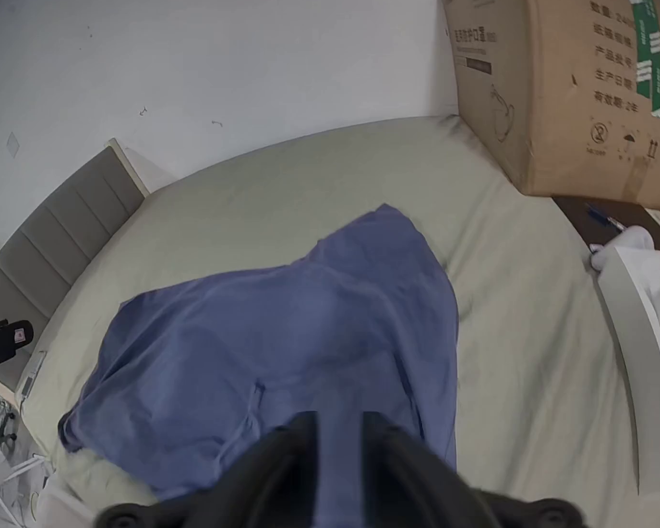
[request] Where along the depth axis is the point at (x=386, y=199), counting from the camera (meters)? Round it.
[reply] 0.49 m
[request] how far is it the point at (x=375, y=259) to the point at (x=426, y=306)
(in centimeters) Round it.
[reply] 10 cm
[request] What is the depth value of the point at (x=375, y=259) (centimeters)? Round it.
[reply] 37 cm
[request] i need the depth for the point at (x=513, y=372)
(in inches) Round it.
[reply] 9 in
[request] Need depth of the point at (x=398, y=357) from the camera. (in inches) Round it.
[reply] 10 in
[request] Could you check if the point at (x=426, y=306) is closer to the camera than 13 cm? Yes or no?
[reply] no
